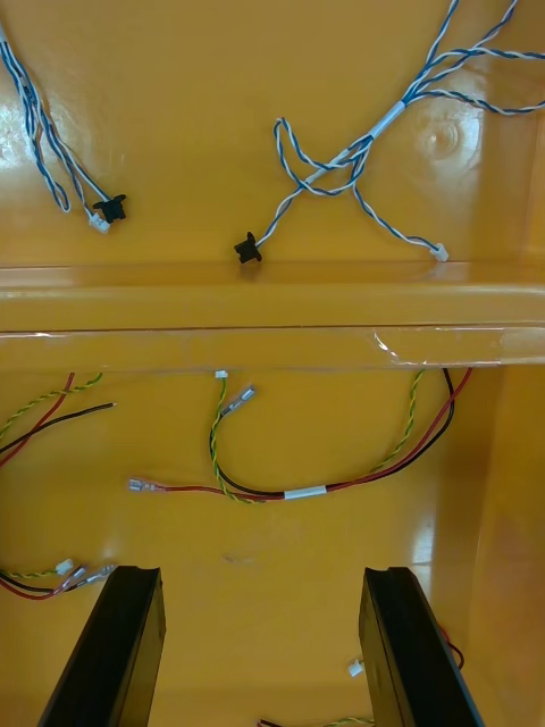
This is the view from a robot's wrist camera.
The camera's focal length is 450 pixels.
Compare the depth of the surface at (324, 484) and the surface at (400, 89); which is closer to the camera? surface at (400, 89)
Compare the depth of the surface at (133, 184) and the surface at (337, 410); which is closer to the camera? surface at (133, 184)
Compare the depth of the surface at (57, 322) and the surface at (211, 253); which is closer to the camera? surface at (57, 322)
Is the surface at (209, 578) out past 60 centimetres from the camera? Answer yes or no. No.
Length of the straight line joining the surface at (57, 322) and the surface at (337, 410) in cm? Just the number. 14.3
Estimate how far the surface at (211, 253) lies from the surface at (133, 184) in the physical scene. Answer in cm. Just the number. 4.7
